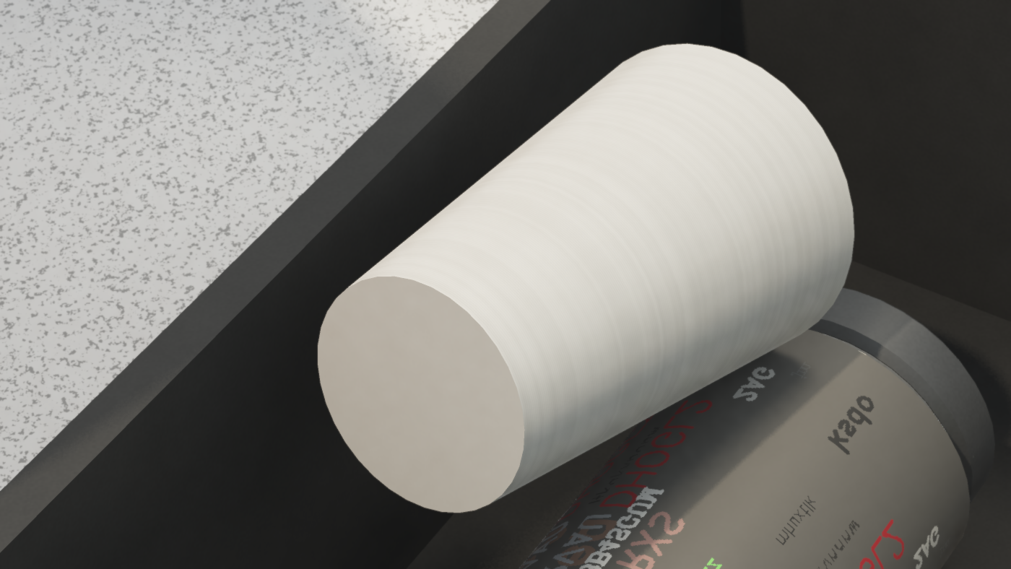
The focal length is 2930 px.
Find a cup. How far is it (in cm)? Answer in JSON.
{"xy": [591, 279], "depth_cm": 53.6}
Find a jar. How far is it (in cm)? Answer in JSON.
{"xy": [796, 461], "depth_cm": 59.0}
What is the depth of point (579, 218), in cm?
54.3
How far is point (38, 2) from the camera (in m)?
0.83
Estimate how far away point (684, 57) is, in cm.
59.0
